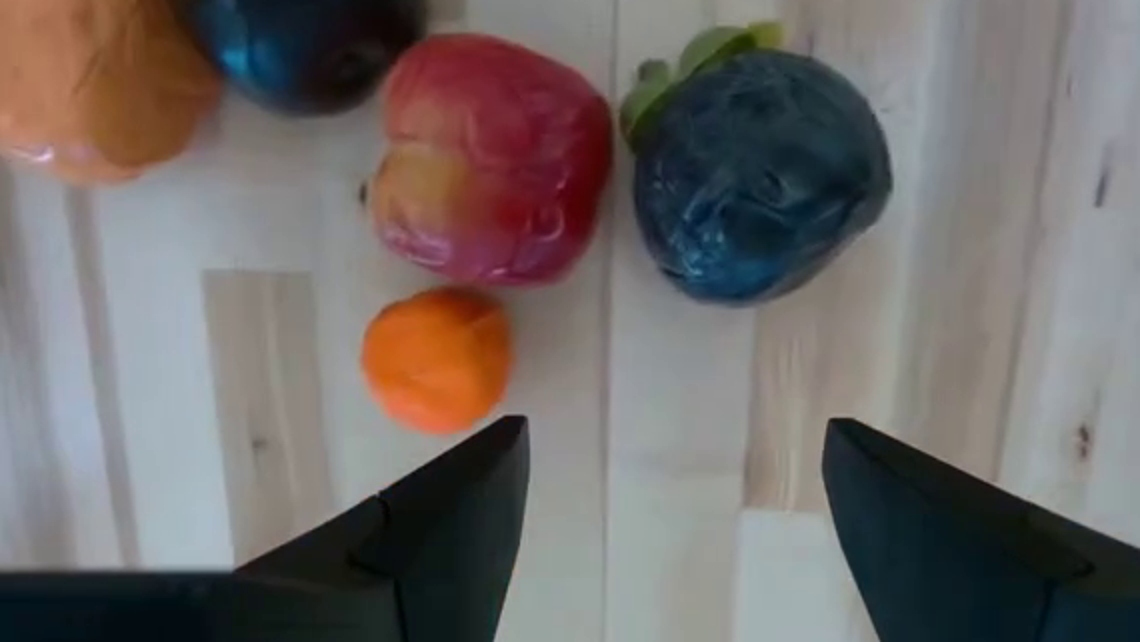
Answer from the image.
In standard pixel coordinates, does the leafy purple plum have a smaller x-coordinate than the red apple? no
The leafy purple plum lands on which side, right or left, if the image is flipped side-to-side? left
